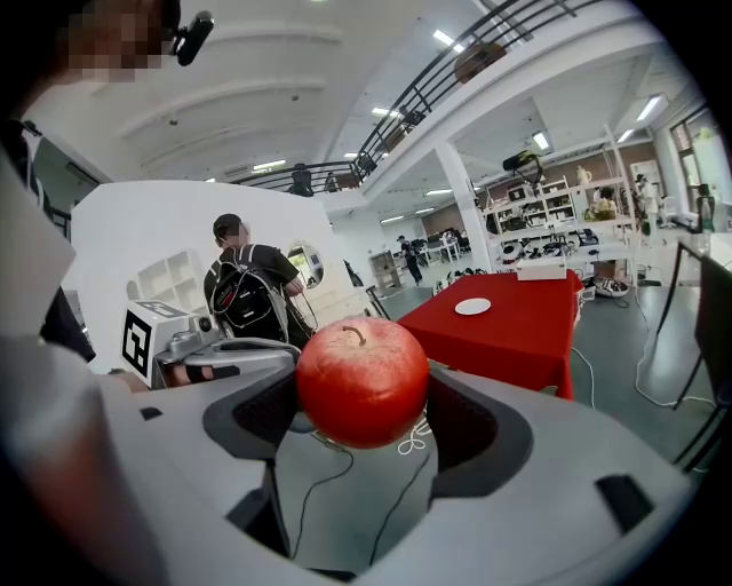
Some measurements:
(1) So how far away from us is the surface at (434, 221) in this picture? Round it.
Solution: The camera is 670cm from the surface at (434, 221).
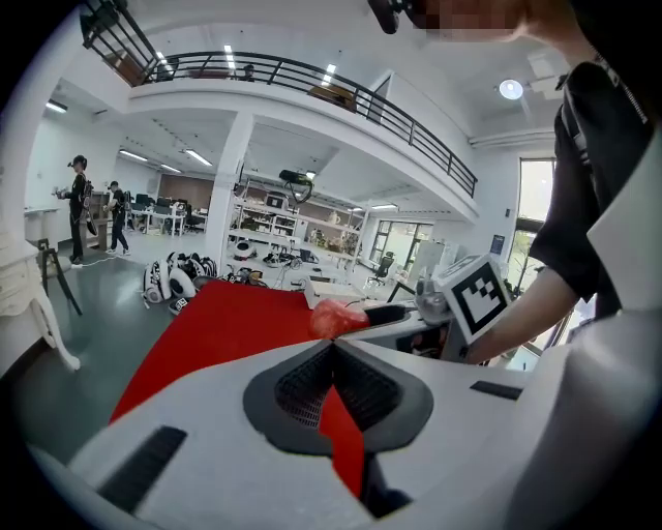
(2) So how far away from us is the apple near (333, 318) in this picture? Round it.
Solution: The camera is 18cm from the apple near (333, 318).
